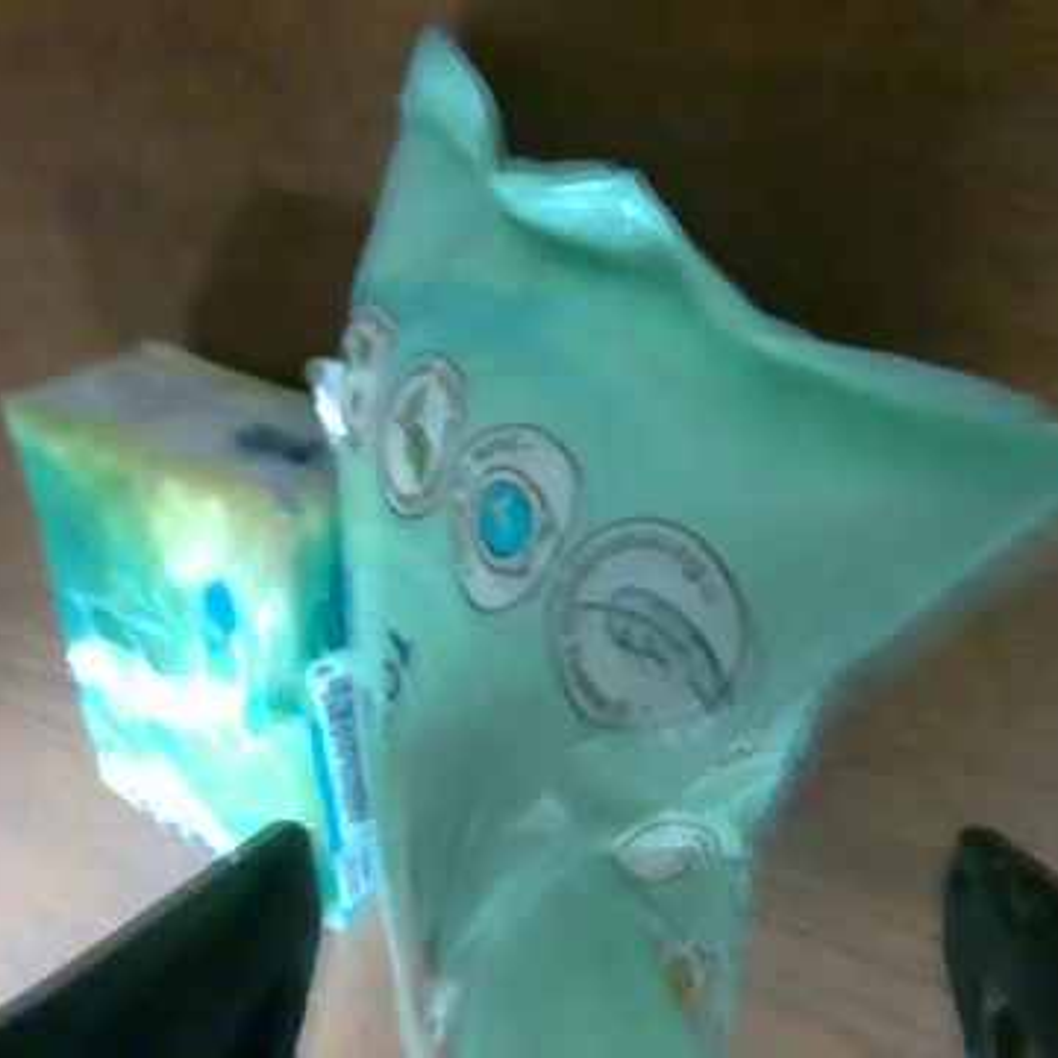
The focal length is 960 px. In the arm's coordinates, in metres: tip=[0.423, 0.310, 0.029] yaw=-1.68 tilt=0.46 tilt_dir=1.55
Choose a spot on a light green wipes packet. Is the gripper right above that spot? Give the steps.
Light green wipes packet: pixel (677, 498)
Spot straight below the gripper: (749, 683)
Gap right in the image ≈ 0.008 m (measured parallel to the ground, though from here the point appears left of the landing spot)
Gap up in the image ≈ 0.046 m
Image right, in the arm's axes = (cos(yaw), sin(yaw)) = (cos(-1.68), sin(-1.68)) = (-0.109, -0.994)
Image up, in the arm's axes = (-sin(yaw), cos(yaw)) = (0.994, -0.109)
Move = gap right × image right + gap up × image up = 0.008 × (-0.109, -0.994) + 0.046 × (0.994, -0.109) = (0.045, -0.013) m
New position = tip + move = (0.423, 0.310) + (0.045, -0.013) = (0.468, 0.297) m
Distance to move = √(0.045² + (-0.013)²) = 0.047 m
Lined up (within 0.02 m)? 0.047 ≥ 0.02, so no
